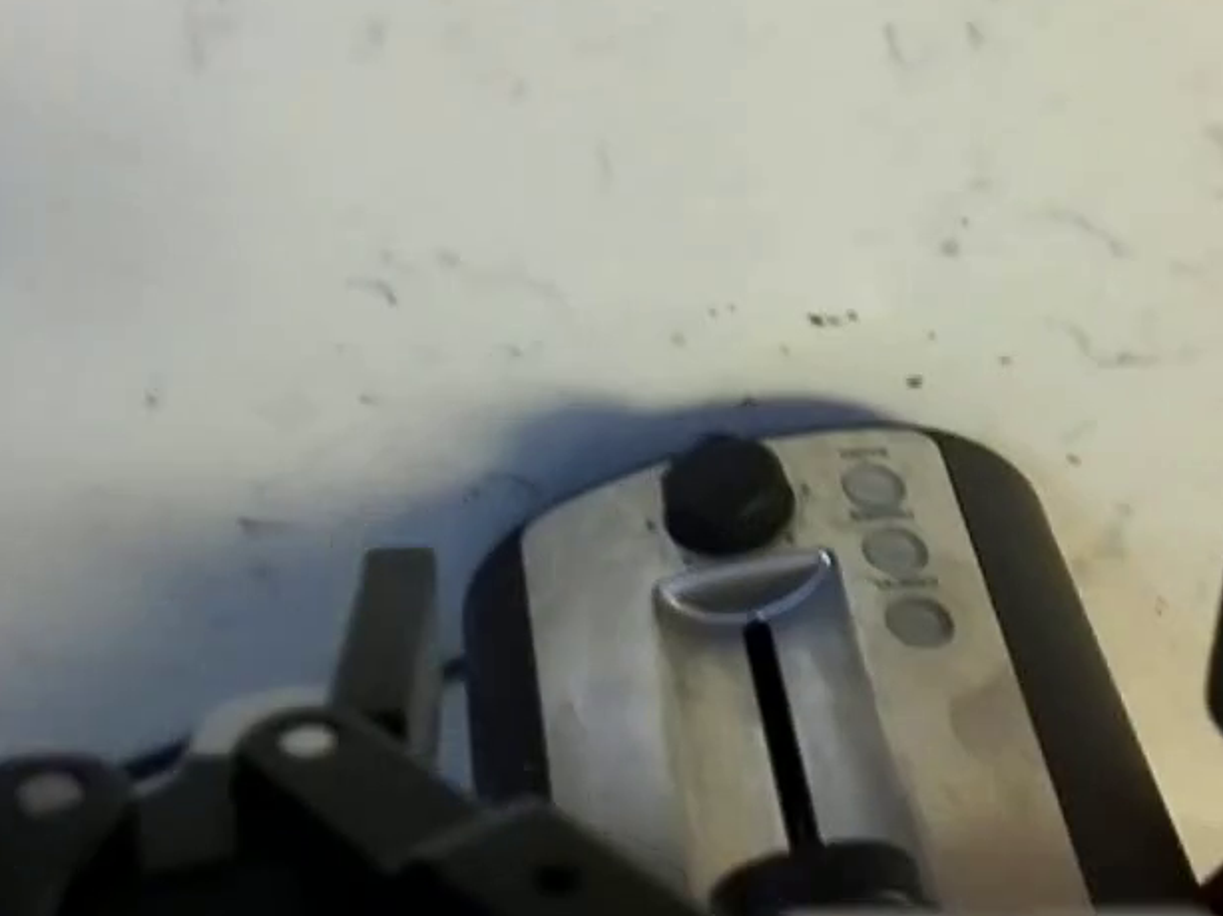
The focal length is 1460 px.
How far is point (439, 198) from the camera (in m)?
0.309
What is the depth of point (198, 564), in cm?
37.5
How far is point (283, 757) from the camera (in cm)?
11.3
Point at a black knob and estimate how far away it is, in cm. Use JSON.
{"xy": [730, 498], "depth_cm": 32.9}
